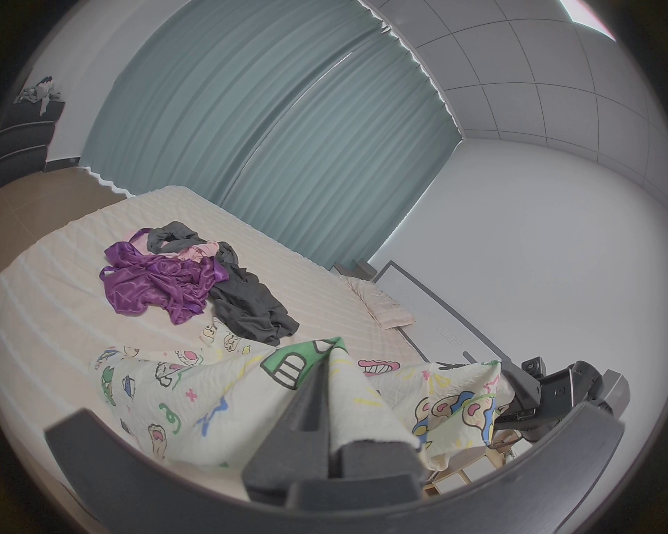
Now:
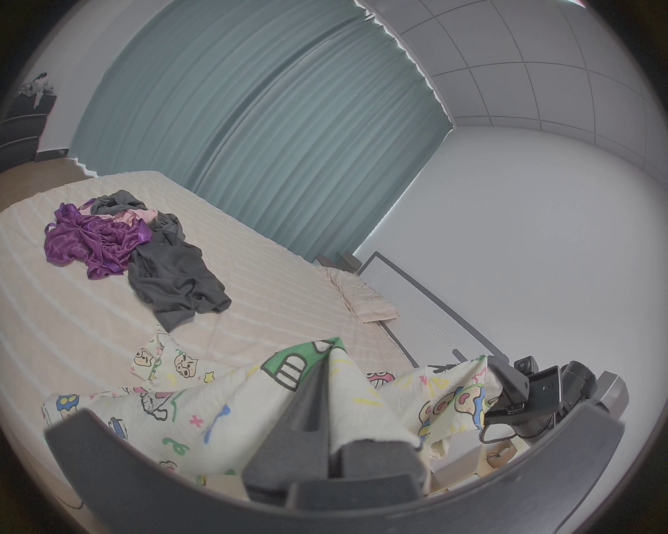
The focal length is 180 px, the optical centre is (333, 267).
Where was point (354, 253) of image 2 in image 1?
[369, 261]
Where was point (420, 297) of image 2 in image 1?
[433, 304]
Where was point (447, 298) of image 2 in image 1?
[458, 306]
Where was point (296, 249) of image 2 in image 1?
[316, 258]
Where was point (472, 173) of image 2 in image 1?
[481, 188]
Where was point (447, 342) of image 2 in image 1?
[458, 346]
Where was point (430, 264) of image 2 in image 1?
[442, 275]
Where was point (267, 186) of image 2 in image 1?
[291, 200]
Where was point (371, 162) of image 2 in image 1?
[387, 176]
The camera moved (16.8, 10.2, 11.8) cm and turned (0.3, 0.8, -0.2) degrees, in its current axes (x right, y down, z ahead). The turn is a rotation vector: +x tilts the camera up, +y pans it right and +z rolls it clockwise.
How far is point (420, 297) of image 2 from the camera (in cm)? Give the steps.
In image 1: (433, 304)
Lens distortion: too large to triangulate
Depth by eye ≈ 127.7 cm
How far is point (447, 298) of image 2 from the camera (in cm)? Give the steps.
In image 1: (458, 306)
Lens distortion: too large to triangulate
Depth by eye ≈ 111.8 cm
